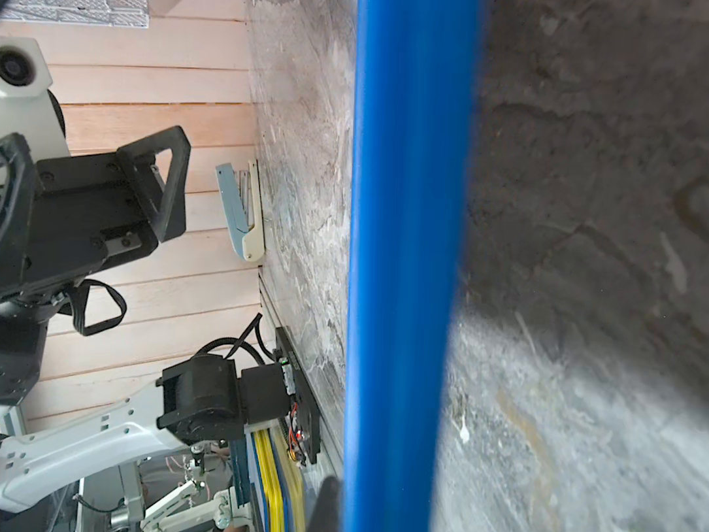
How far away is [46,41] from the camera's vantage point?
1.982 feet

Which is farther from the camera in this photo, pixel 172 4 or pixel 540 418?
pixel 172 4

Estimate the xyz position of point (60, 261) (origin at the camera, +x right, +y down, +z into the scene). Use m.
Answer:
(-0.162, -0.002, 0.244)

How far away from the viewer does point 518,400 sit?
0.157 meters

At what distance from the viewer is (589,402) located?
0.126 meters

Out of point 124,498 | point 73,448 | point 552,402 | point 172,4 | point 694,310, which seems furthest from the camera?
point 124,498

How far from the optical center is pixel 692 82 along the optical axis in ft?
0.291

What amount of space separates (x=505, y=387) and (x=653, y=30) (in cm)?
11.4

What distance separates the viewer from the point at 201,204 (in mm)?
763

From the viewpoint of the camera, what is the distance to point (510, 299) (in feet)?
0.506

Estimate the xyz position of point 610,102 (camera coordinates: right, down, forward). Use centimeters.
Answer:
(6.3, -3.8, 10.7)

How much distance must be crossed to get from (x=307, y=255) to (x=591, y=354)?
0.341 metres

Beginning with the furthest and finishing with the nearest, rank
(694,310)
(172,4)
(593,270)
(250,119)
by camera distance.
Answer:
(250,119), (172,4), (593,270), (694,310)

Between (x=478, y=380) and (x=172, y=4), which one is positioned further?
(x=172, y=4)

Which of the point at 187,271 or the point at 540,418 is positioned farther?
the point at 187,271

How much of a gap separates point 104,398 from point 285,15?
72.5 centimetres

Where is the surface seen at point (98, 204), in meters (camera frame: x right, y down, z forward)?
(-0.156, -0.035, 0.268)

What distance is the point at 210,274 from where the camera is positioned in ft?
2.665

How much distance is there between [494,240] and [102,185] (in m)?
0.239

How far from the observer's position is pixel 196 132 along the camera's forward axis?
717 millimetres

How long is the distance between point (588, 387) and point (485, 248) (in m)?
0.057

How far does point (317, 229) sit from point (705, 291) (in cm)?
32.3

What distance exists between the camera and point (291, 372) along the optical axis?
54.5cm
